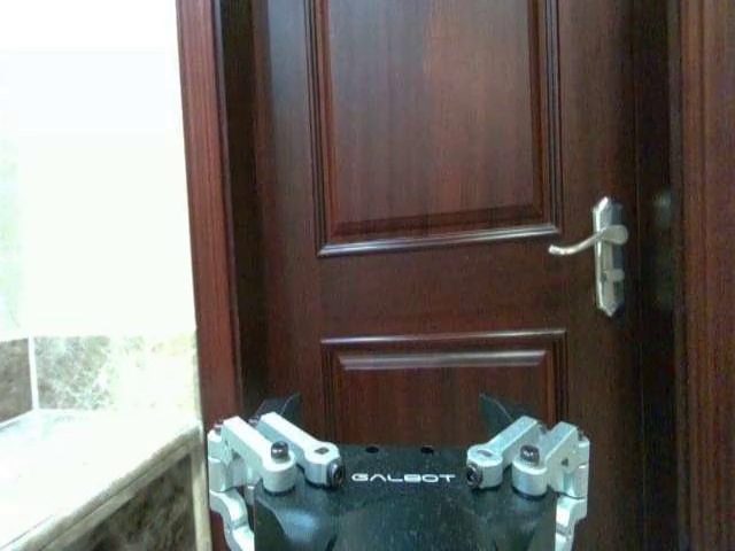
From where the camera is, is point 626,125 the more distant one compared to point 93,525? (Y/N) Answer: Y.
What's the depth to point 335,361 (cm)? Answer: Approx. 71.6 cm.
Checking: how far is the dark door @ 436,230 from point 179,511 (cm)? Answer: Approx. 57.3 cm.
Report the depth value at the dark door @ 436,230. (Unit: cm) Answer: Approx. 67.3 cm.
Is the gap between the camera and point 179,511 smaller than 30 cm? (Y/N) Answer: N.
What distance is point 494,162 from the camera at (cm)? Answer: Approx. 65.0 cm.
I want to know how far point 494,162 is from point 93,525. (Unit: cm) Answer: Approx. 69.5 cm.
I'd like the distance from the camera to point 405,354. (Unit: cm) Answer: Approx. 69.1 cm.
